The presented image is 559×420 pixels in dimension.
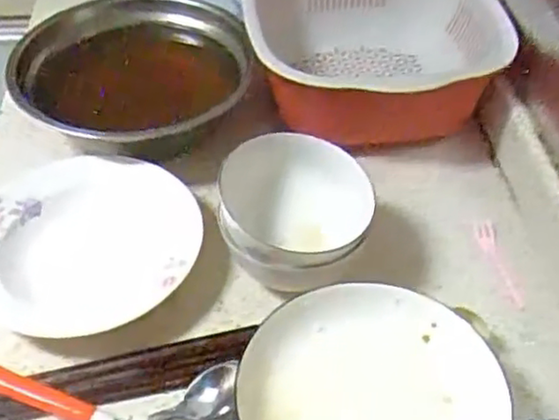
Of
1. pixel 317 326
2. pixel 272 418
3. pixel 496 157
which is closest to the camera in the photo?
pixel 272 418

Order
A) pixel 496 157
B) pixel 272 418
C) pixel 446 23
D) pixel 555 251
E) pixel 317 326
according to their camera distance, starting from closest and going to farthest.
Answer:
pixel 272 418, pixel 317 326, pixel 555 251, pixel 496 157, pixel 446 23

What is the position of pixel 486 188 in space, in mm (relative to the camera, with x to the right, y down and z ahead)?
(206, -21, 661)

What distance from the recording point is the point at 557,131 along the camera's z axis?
0.612m

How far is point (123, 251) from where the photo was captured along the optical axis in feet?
1.857

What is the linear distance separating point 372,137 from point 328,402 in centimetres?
31.2

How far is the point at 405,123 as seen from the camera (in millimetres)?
657

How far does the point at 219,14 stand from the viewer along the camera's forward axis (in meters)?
0.743

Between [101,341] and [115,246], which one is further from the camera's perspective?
[115,246]

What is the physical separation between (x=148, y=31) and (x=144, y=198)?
276 mm

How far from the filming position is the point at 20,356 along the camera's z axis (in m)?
0.514

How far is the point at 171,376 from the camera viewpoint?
0.500m

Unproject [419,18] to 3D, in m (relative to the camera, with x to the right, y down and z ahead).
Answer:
(0.165, -0.227, 0.788)

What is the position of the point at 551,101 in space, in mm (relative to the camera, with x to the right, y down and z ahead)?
(253, -100, 620)

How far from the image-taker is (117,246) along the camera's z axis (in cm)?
57.1

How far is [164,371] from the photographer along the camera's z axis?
0.503m

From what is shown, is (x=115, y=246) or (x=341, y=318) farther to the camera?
(x=115, y=246)

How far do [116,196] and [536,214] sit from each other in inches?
15.11

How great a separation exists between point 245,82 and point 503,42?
12.14 inches

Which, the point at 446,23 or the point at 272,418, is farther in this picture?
the point at 446,23

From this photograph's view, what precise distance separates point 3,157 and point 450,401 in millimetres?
452

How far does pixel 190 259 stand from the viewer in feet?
1.776

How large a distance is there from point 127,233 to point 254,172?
0.411ft
